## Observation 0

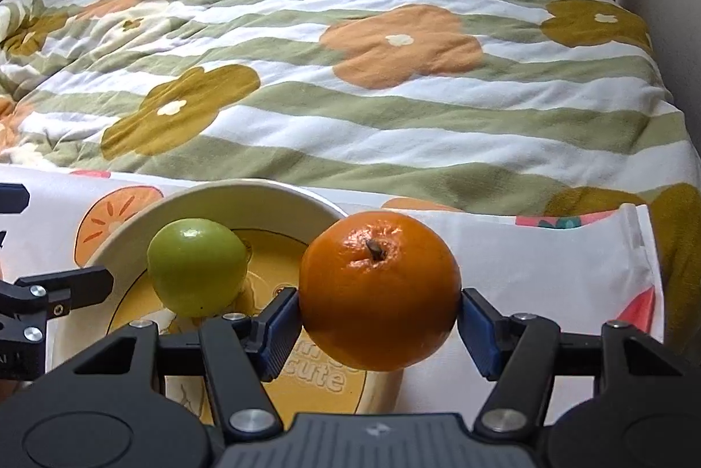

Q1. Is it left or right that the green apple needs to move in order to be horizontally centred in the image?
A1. Right

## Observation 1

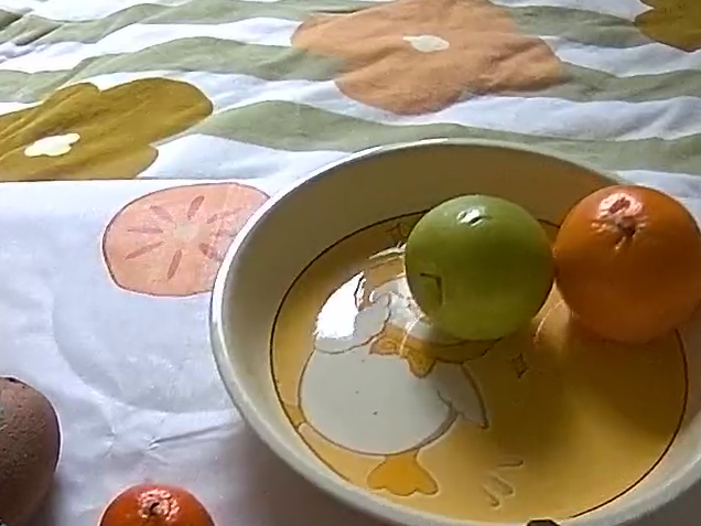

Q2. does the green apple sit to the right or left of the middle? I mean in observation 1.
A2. Right

